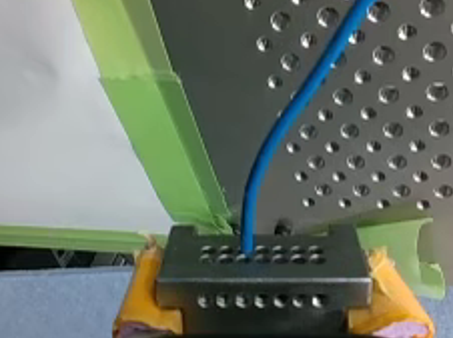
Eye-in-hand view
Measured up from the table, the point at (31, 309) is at 0.033 m.
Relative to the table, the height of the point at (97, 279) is 0.016 m.
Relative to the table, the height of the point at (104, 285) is 0.018 m.
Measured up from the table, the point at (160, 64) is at 0.000 m.
